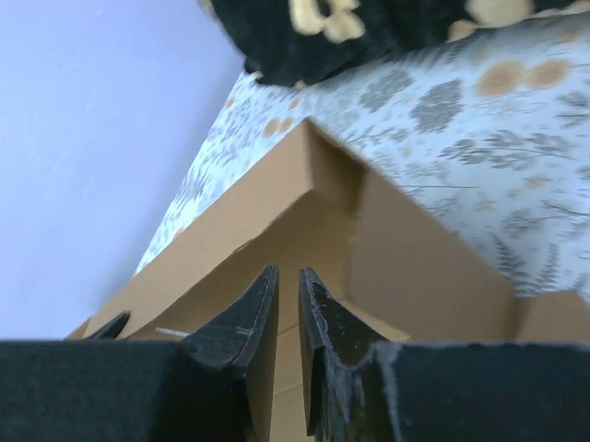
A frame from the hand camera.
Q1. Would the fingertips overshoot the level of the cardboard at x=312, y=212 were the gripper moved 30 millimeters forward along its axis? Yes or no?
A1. No.

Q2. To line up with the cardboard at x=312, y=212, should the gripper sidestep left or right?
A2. right

